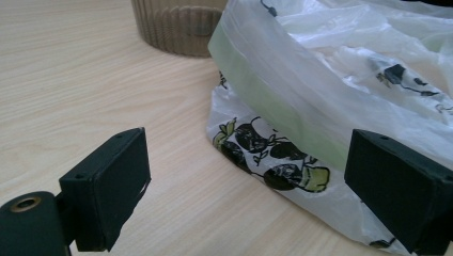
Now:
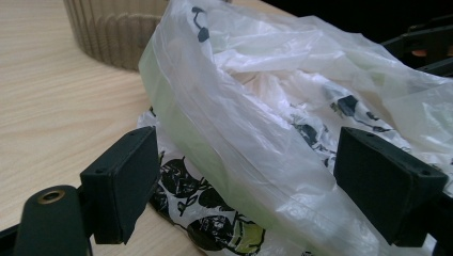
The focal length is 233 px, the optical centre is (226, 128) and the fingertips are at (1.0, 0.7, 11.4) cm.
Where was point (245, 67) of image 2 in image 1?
[298, 43]
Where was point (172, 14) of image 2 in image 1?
[241, 1]
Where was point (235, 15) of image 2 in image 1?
out of view
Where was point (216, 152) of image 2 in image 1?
[292, 106]
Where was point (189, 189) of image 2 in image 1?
[260, 146]
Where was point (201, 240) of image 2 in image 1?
[276, 183]
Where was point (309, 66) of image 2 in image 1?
[354, 41]
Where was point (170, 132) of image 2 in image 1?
[246, 98]
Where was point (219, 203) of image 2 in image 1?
[288, 154]
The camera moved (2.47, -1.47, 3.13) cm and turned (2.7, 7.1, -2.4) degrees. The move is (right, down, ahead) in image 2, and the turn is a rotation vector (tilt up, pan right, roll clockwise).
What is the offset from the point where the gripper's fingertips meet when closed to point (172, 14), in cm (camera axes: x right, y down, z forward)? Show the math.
Same point in image 1: (241, 1)
Lens distortion: small
With the camera's turn undone = (241, 1) rotated by (-2.7, -7.1, 2.4) degrees = (217, 15)
Shift in x = 217 - 172 = 45 px
Pixels from centre = 217 - 226 = -9 px
Depth = (focal length × move right - pixels from centre × move ahead) / shift = (233 × 2.47 - (-9) × 3.13) / 45 = (575.51 - (-28.17)) / 45 = 603.68 / 45 = 13.4 cm
Right of the camera = (x - centre x) × depth / focal length = (172 - 226) × 13.4 / 233 = -3.1 cm
Down from the camera = (y - centre y) × depth / focal length = (14 - 128) × 13.4 / 233 = -6.6 cm
Offset = (right, down, depth) - fingertips = (-3.1, -6.6, 13.4) - (1.0, 0.7, 11.4) = (-4.1, -7.3, 2.0) cm
If I closed now, would that point be between the fingertips? no
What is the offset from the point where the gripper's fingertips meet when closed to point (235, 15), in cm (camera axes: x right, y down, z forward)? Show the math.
Same point in image 1: out of view, so can't triangulate
Depth by eye ≈ 23.4 cm
Right of the camera = (x - centre x) × depth / focal length = (235 - 226) × 23.4 / 233 = 0.9 cm
Down from the camera = (y - centre y) × depth / focal length = (15 - 128) × 23.4 / 233 = -11.3 cm
Offset = (right, down, depth) - fingertips = (0.9, -11.3, 23.4) - (1.0, 0.7, 11.4) = (-0.1, -12.0, 12.0) cm
If I closed now, would that point be between the fingertips? no
